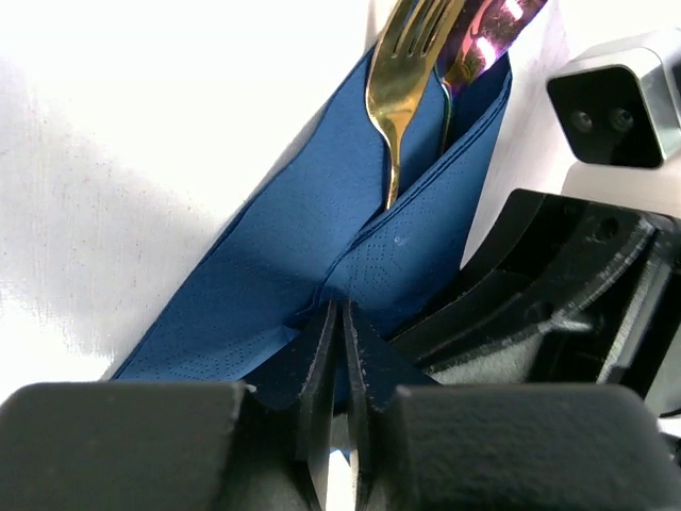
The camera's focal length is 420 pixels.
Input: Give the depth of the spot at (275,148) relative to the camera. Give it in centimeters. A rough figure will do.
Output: 11 centimetres
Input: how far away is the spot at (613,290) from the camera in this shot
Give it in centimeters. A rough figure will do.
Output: 12 centimetres
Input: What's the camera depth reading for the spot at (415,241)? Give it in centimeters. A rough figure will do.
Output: 15 centimetres
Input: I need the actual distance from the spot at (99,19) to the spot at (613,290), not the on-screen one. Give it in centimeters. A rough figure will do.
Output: 15 centimetres
